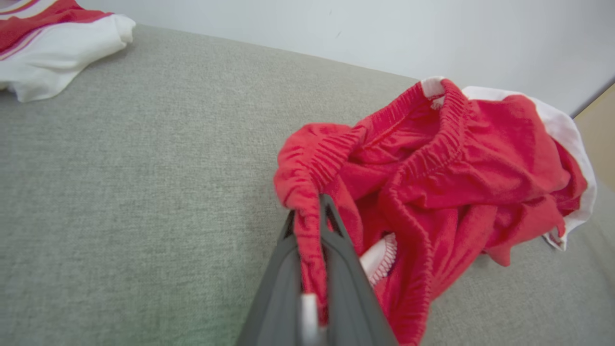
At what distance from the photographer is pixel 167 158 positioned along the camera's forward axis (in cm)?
12.9

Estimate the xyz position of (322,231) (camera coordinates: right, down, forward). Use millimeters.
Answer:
(5, 21, 76)

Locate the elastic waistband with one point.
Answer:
(336, 149)

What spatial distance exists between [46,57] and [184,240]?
0.149 meters

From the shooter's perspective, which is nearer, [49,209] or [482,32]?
[49,209]

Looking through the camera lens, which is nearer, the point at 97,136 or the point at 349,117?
the point at 97,136

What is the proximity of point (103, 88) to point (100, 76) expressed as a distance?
0.053ft

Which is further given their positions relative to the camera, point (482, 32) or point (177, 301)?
point (482, 32)

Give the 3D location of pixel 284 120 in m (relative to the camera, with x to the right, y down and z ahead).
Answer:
(-0.016, -0.034, 0.177)

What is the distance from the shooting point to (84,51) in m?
0.153

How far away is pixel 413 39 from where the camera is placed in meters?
0.558

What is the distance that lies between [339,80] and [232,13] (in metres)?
0.295

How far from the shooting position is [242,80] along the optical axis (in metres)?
0.201

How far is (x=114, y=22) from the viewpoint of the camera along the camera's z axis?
173mm

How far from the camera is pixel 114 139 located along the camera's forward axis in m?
0.128

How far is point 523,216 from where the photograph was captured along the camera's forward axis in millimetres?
131

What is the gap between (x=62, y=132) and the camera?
0.122 m

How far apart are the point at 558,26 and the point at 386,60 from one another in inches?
23.40
